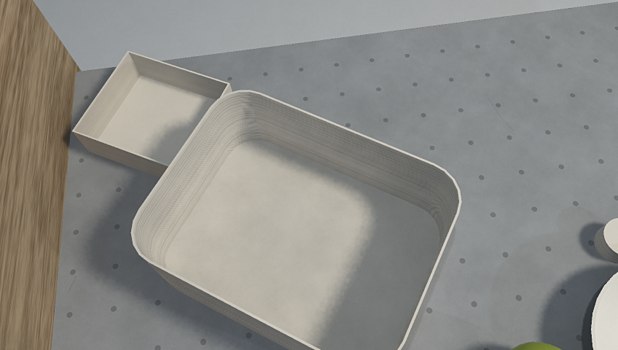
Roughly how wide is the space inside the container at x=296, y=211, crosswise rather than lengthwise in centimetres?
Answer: 18.1 cm
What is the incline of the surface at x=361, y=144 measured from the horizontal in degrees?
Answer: 90 deg
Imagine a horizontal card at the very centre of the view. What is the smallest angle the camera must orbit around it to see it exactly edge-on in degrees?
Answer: 63 deg
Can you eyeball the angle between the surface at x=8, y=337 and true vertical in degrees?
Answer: 0 deg
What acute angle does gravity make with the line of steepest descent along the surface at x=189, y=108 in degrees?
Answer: 90 deg
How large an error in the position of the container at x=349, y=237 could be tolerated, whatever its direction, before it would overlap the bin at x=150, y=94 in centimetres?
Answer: 1.4 cm
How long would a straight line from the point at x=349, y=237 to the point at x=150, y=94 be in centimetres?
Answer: 28.9 cm
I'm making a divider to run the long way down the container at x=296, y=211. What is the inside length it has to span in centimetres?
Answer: 24.0 cm
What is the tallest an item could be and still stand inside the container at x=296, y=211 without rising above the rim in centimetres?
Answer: 9.0 cm
